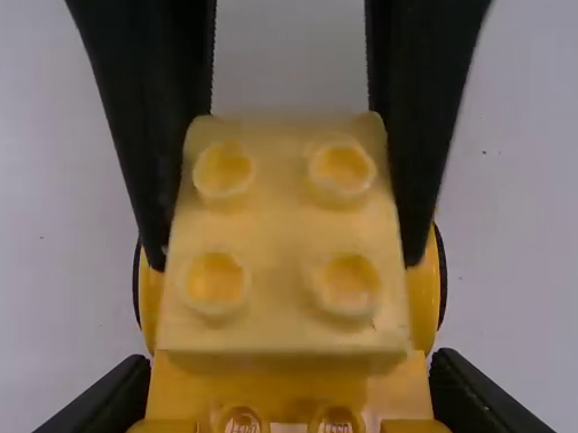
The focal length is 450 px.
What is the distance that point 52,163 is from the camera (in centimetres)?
13.1

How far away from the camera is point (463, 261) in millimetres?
116

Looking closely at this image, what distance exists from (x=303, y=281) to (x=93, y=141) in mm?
98

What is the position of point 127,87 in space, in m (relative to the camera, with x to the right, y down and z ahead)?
(-0.022, -0.018, 0.061)

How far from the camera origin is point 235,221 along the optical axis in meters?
0.069

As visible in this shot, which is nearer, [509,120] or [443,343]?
[443,343]

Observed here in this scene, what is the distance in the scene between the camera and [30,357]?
4.12 inches

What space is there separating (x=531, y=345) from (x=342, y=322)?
6.7cm

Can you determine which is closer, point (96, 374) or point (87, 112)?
point (96, 374)

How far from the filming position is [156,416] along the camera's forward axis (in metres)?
0.077

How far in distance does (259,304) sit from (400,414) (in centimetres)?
3.4

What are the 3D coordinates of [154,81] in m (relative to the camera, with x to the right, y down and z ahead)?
(-0.019, -0.019, 0.061)

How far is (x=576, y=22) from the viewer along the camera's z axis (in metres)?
0.158

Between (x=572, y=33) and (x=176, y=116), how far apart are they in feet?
0.499

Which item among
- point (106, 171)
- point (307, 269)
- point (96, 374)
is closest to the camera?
point (307, 269)

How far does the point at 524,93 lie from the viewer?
143mm

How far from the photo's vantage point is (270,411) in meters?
0.075

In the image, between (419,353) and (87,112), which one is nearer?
(419,353)

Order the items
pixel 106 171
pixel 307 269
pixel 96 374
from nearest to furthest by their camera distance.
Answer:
pixel 307 269 → pixel 96 374 → pixel 106 171

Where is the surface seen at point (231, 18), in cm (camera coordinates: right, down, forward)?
(-2.1, -7.1, 16.0)

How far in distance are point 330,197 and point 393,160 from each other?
11 mm

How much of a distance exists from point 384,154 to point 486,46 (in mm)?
106

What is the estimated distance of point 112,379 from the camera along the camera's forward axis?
7.8 centimetres
